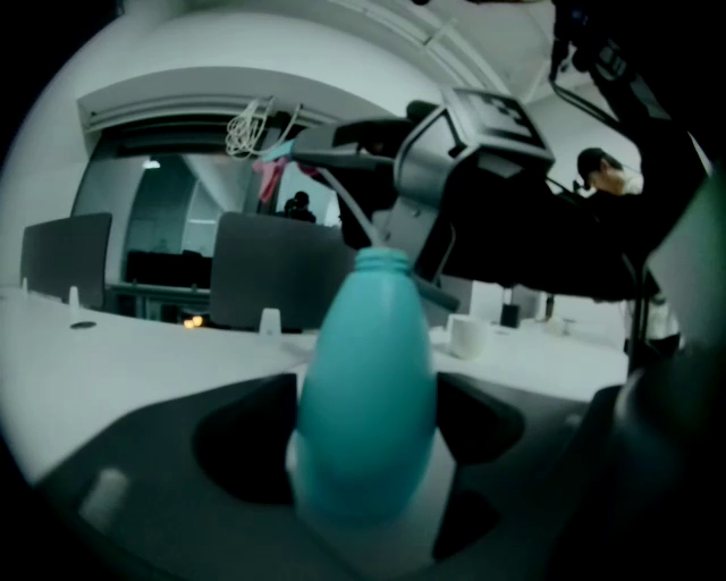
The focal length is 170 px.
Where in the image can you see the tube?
(348,200)

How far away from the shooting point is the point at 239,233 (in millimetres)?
290

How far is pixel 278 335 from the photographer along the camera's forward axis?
329 millimetres

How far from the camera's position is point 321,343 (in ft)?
0.217

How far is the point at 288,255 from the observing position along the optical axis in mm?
333

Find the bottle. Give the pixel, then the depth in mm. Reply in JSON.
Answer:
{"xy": [365, 364], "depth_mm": 54}

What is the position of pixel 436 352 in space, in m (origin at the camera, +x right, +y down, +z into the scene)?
(0.149, 0.128, 0.335)

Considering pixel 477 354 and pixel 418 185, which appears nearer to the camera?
pixel 418 185

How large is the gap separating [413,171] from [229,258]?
36.2 cm

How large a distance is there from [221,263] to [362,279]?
1.172 feet

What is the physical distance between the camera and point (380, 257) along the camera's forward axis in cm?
7.2

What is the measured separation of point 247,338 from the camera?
0.284m

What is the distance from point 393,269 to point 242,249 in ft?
1.147

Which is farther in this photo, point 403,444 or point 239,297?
point 239,297

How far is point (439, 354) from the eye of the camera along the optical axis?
1.056 feet

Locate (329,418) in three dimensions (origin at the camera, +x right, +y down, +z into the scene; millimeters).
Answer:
(-12, 44, 51)

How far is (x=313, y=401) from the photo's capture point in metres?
0.056

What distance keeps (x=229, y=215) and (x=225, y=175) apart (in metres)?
0.804
